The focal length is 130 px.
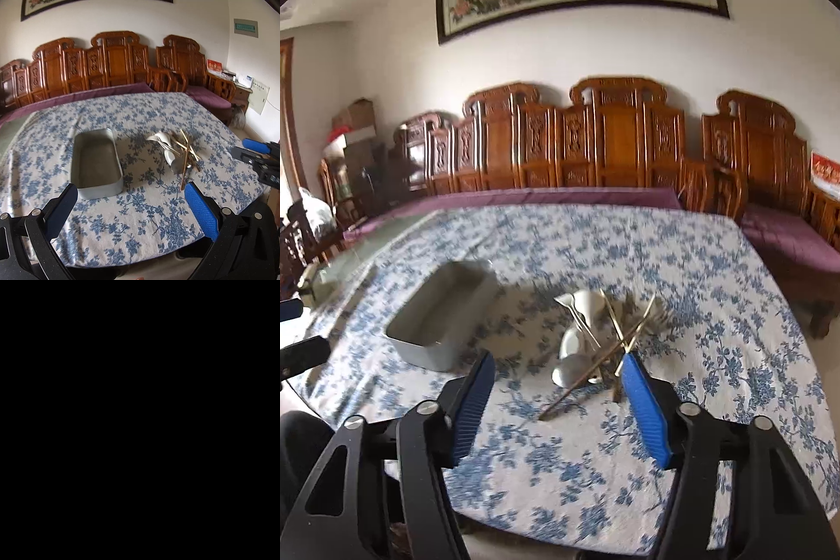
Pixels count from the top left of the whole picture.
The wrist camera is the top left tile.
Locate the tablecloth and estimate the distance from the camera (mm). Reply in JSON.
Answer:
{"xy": [131, 226], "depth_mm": 236}

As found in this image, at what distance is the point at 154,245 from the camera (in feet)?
0.67

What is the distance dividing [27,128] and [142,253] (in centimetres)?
74.3

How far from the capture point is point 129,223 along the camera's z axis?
9.50 inches

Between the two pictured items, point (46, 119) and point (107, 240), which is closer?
point (107, 240)

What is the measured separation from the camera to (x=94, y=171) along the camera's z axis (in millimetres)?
345

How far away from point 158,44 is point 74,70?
994 millimetres

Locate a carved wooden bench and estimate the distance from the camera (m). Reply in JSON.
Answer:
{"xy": [110, 64], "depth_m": 1.221}

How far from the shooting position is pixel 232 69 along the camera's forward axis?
4.872ft

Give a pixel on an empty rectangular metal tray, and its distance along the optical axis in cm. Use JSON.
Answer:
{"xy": [97, 163], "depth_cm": 36.6}

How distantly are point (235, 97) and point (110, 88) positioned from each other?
4.770 feet

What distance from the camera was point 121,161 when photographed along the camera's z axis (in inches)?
14.98

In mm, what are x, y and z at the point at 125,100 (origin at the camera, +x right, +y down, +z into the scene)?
(-82, -227, 731)

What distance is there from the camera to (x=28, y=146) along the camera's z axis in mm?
408

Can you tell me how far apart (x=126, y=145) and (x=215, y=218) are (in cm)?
38.5

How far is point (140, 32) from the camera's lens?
113.8cm

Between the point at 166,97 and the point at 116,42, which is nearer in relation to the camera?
the point at 166,97

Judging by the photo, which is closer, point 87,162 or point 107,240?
point 107,240

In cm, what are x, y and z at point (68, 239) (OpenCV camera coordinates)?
(-14.9, 21.2, 19.1)

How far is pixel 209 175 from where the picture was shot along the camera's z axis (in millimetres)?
345
